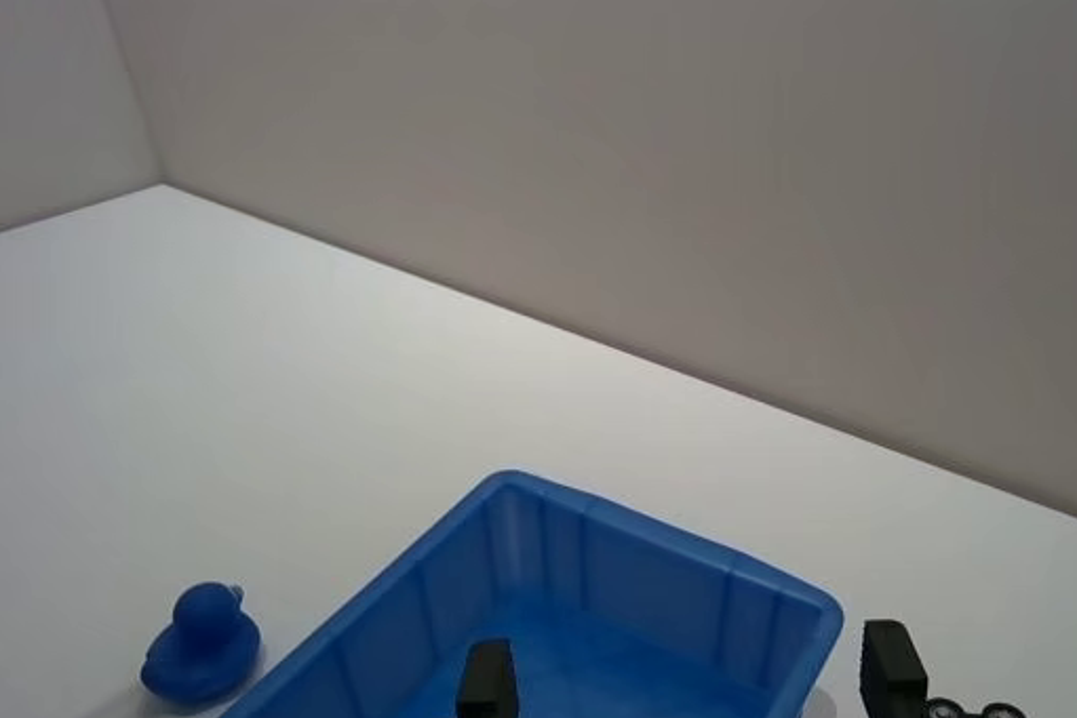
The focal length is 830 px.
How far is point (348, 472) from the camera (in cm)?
50.8
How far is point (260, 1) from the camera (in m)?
0.640
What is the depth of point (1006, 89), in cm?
40.5
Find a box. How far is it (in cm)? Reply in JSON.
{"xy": [629, 571], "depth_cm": 38.8}
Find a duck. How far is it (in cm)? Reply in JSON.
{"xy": [197, 643], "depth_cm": 36.4}
